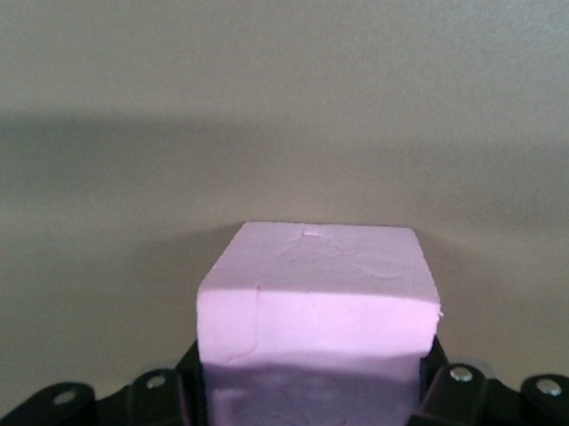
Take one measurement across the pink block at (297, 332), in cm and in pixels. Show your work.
True span: about 6.1 cm
Edges: (198, 332), (434, 332)
Apparent span = 434 - 198 = 236 px
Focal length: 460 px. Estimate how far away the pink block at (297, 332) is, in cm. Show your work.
Distance from the camera = focal length * true span / apparent span = 460 * 6.1 / 236 = 11.9 cm
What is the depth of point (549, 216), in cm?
17.9
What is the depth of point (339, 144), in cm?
17.2
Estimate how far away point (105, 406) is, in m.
0.109
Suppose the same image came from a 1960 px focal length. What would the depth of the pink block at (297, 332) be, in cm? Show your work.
Distance from the camera = focal length * true span / apparent span = 1960 * 6.1 / 236 = 50.7 cm
